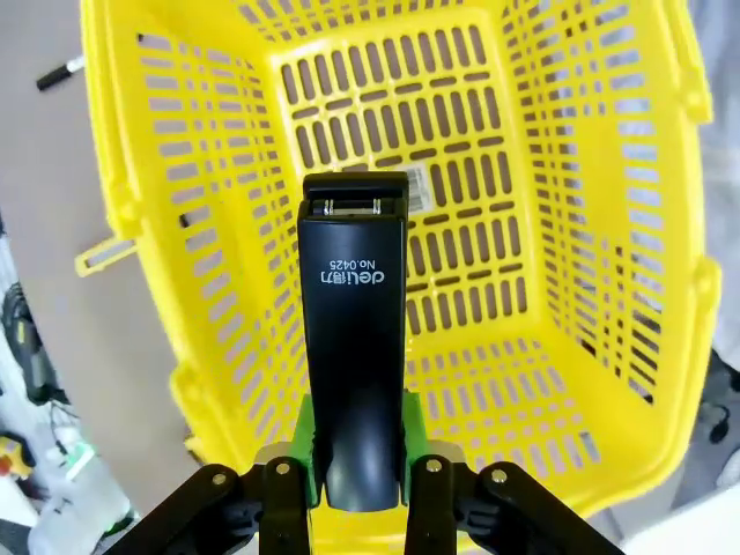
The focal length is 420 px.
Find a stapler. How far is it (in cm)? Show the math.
Pixel: (354, 346)
Edges: (305, 342), (405, 342)
Size in the image = 405 − 305 = 100 px
Actual size ≈ 2.5 cm
Depth = focal length × actual size / size in the image = 420 × 2.5 / 100 = 10.5 cm
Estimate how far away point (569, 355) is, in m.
0.30
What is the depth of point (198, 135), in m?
0.20
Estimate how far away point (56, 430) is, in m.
0.60
